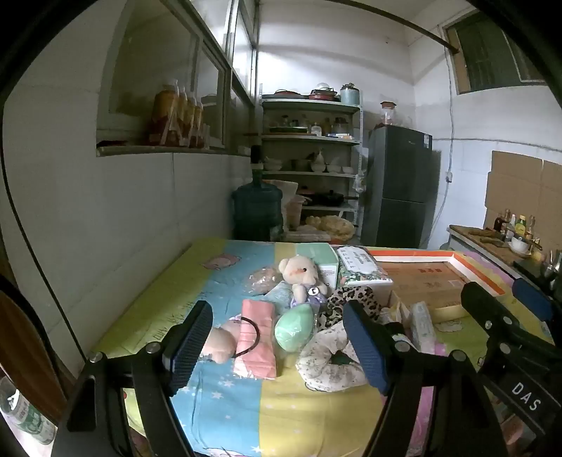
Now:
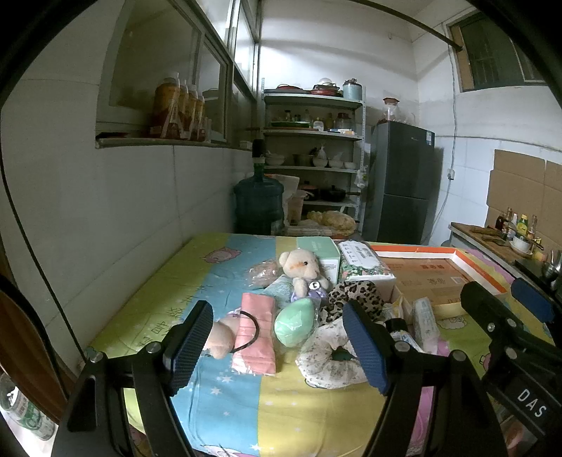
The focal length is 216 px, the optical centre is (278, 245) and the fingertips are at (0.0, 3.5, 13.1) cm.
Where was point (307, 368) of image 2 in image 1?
[306, 372]
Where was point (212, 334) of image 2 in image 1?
[212, 337]
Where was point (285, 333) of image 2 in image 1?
[285, 338]
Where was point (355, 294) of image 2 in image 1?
[353, 299]
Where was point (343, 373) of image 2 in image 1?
[342, 376]
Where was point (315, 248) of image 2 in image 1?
[314, 254]
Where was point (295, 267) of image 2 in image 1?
[294, 273]
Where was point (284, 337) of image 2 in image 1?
[284, 342]
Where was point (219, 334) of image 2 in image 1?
[220, 340]
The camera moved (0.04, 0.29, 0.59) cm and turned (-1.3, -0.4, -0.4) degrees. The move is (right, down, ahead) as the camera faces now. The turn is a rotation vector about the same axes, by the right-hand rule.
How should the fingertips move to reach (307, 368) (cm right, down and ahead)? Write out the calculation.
Same point in image 1: (306, 372)
Lens distortion: too large to triangulate
Depth by eye: about 20.5 cm
Right of the camera: about 3.1 cm
Down from the camera: about 13.3 cm
Offset = (right, down, depth) - fingertips = (3.1, 13.3, 20.5) - (0.0, 3.5, 13.1) = (3.1, 9.8, 7.4) cm
Between the fingers? no
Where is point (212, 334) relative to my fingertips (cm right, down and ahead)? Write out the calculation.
Same point in image 1: (212, 337)
Lens distortion: too large to triangulate
Depth by eye: about 21.4 cm
Right of the camera: about -7.3 cm
Down from the camera: about 9.7 cm
Offset = (right, down, depth) - fingertips = (-7.3, 9.7, 21.4) - (0.0, 3.5, 13.1) = (-7.3, 6.2, 8.3) cm
Between the fingers? no
